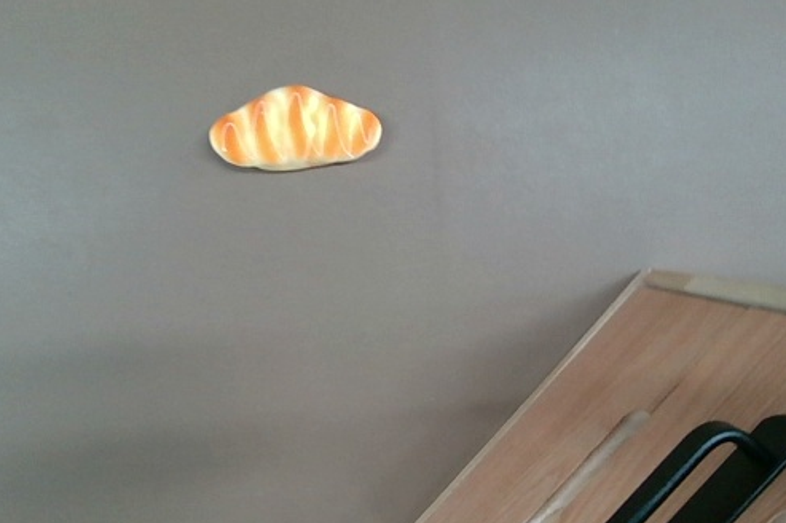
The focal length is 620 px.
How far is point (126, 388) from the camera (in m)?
0.528
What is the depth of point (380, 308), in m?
0.530
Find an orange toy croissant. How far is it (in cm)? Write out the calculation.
Location: (295, 129)
Edges: (209, 142), (373, 114)
Size in the image = √((373 - 209)² + (142 - 114)²) = 166 px
True size ≈ 12.9 cm
Distance = focal length · true size / size in the image = 620 · 12.9 / 166 = 48.2 cm
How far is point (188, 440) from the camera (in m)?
0.537
